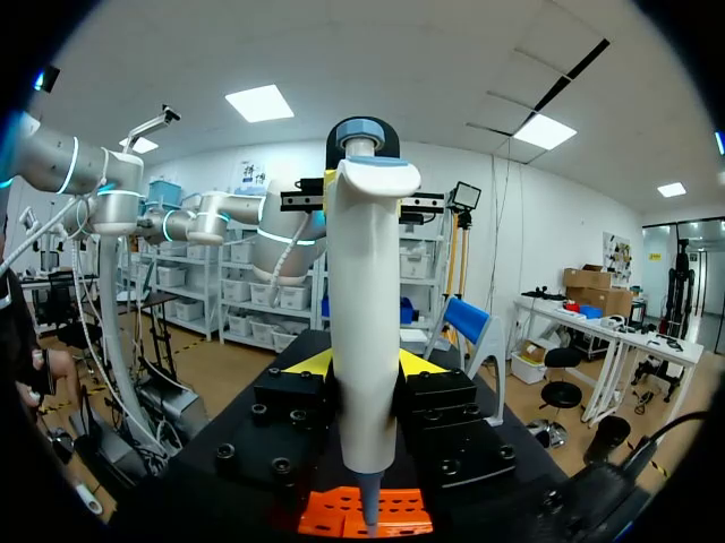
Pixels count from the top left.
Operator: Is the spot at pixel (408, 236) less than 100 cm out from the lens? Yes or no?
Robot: No.
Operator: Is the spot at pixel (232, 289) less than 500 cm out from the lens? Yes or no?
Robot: Yes.
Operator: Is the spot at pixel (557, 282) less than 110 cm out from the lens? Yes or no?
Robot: No.
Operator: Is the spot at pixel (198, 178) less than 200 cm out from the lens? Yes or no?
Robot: No.
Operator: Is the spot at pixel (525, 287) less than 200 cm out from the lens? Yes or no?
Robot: No.
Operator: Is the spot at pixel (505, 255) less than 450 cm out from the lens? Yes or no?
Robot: Yes.
